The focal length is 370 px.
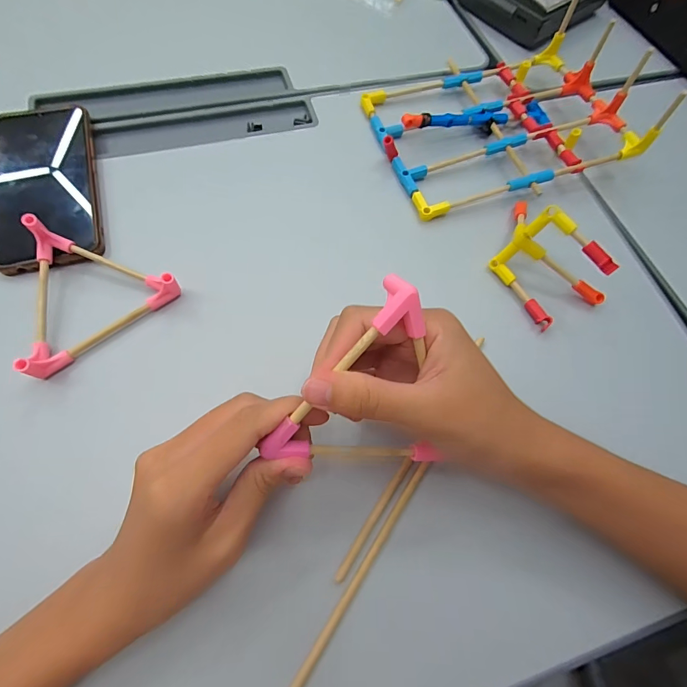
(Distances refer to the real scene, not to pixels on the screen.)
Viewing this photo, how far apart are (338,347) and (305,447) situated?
0.176ft

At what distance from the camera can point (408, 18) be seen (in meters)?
0.469

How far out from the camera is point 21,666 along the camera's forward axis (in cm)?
15.5

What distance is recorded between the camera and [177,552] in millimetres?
160

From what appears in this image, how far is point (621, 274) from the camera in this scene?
32.6 centimetres

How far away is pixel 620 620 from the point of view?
0.219 metres

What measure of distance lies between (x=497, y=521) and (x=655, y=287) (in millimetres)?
246

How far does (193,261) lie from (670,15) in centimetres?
62.4

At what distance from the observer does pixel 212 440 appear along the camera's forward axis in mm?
166

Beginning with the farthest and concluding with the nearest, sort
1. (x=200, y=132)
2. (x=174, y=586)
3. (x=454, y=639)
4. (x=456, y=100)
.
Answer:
(x=456, y=100) > (x=200, y=132) > (x=454, y=639) > (x=174, y=586)

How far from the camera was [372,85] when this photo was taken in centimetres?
39.5

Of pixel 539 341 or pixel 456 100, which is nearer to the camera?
pixel 539 341

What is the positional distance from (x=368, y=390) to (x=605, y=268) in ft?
0.711

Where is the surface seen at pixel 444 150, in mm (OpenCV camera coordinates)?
(98, -188, 376)

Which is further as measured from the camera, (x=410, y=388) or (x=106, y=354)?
(x=106, y=354)

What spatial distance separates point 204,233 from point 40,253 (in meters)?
0.113

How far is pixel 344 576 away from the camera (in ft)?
0.703

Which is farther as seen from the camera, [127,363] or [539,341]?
[539,341]

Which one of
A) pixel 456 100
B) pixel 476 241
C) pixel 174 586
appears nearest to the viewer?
pixel 174 586

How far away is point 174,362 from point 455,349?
0.204 metres

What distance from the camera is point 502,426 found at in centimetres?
17.3

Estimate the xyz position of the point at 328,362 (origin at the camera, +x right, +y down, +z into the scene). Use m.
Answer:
(-0.007, 0.009, 0.176)

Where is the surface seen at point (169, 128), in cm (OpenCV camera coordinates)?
(-16.4, -20.0, 35.8)
